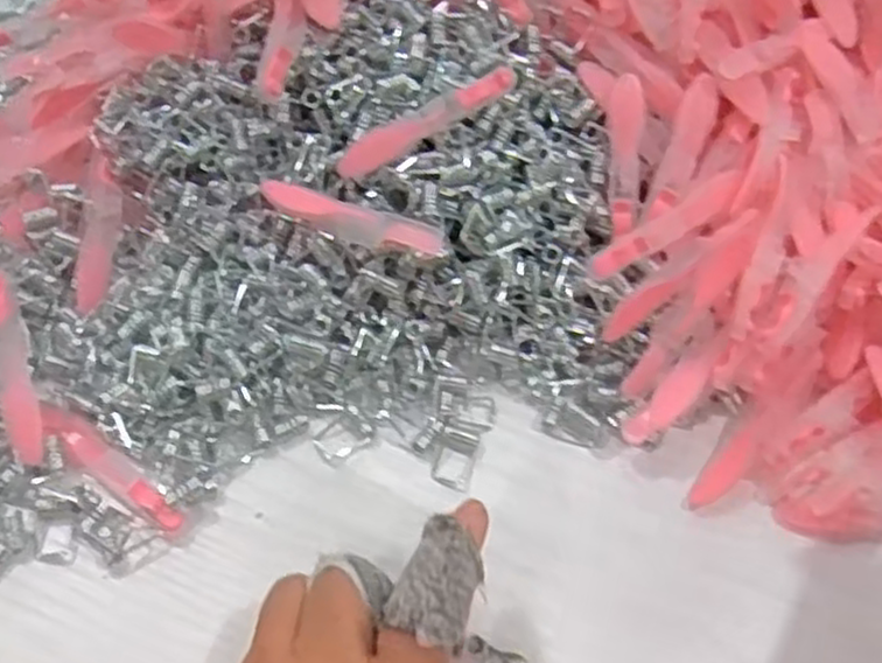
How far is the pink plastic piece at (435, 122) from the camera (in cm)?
36.7
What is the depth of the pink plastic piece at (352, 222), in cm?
35.6
